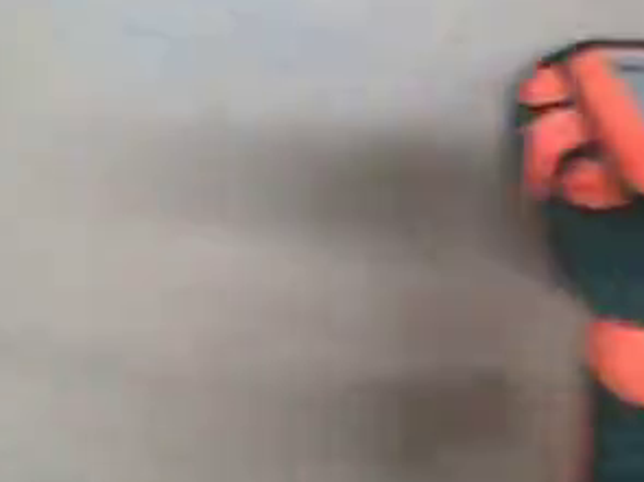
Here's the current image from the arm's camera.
1. Is pixel column 84, row 188 less than 10 centimeters out from the lens?
no
2. Distance, pixel column 195, row 376 to pixel column 73, row 478? Give it in cm.
roughly 6.2 centimeters
3. Estimate the distance between the camera and pixel column 73, row 478. Give it in cm.
roughly 31.2 centimeters
